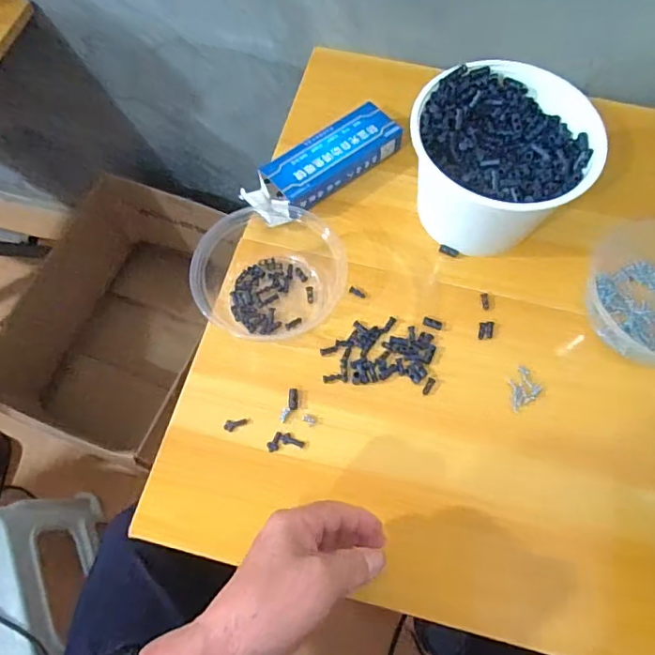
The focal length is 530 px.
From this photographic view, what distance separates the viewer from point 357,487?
453 mm

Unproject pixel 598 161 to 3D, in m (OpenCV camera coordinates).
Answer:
(0.230, -0.141, 0.450)

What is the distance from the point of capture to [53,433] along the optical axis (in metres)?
0.873

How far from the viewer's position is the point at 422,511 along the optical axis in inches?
17.84

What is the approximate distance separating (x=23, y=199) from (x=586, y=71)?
3.741 feet

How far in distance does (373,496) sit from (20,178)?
3.620ft

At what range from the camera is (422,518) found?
0.453m

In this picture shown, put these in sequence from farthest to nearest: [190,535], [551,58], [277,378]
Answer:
[551,58]
[277,378]
[190,535]

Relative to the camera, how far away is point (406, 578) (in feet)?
1.466

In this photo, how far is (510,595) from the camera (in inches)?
17.86

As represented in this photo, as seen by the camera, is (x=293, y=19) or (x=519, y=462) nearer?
(x=519, y=462)

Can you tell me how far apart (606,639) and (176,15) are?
835 mm

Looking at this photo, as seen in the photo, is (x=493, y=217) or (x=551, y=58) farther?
(x=551, y=58)

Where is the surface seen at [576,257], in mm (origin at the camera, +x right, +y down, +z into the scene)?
(245, -69, 519)

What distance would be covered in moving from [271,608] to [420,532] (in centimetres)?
18.9

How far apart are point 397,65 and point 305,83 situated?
0.391 feet

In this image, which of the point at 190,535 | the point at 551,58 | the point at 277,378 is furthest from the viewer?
the point at 551,58

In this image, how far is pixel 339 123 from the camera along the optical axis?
1.863 feet

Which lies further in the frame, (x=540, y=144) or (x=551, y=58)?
(x=551, y=58)

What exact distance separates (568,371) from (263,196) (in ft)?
1.147

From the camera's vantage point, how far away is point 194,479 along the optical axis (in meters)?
0.454

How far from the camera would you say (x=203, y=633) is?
0.959 ft

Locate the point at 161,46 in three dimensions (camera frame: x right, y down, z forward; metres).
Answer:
(-0.230, -0.390, 0.734)
